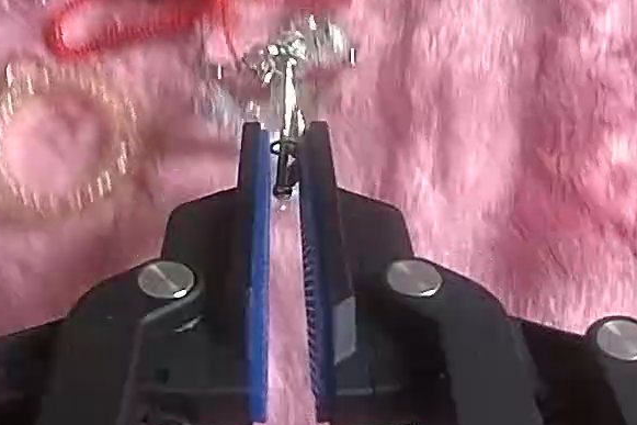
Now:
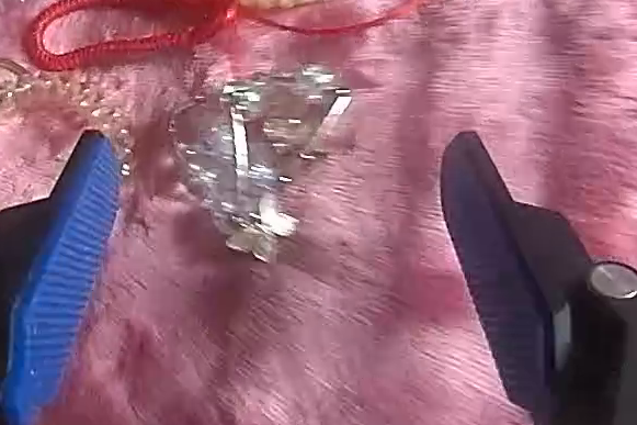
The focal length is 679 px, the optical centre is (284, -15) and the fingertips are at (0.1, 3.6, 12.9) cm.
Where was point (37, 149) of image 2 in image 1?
[59, 134]
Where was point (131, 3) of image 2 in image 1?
out of view
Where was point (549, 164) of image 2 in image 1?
[526, 112]
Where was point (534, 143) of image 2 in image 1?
[510, 92]
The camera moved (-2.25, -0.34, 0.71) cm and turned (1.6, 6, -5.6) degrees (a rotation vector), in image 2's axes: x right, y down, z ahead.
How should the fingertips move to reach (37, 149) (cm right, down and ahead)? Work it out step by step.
In image 1: (59, 134)
Lens distortion: large, but it has little effect on this depth
With the camera's turn undone = (59, 134) rotated by (-1.6, -6, 5.6) degrees = (-40, 133)
Disparity in x = -40 - 37 = -77 px
Pixels from centre = -40 - 284 = -324 px
Depth = (focal length * move right - pixels from centre * move ahead) / disparity = (679 * (-2.25) - (-324) * 0.71) / (-77) = (-1527.75 - (-230.04)) / (-77) = -1297.71 / (-77) = 16.9 cm
Right of the camera ~ -6.6 cm
Down from the camera ~ 4.4 cm
From the fingertips = (right, down, depth) - fingertips = (-6.6, 4.4, 16.9) - (0.1, 3.6, 12.9) = (-6.7, 0.8, 4.0) cm
Is that point where the fingertips would close? no
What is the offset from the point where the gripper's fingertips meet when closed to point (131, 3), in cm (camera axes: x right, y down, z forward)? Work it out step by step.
In image 1: out of view, so can't triangulate
Depth by eye ~ 19.7 cm
Right of the camera = (x - centre x) * depth / focal length = (131 - 284) * 19.7 / 679 = -4.4 cm
Down from the camera = (y - centre y) * depth / focal length = (3 - (-15)) * 19.7 / 679 = 0.5 cm
From the fingertips = (right, down, depth) - fingertips = (-4.4, 0.5, 19.7) - (0.1, 3.6, 12.9) = (-4.5, -3.1, 6.8) cm
Is that point where the fingertips would close? no
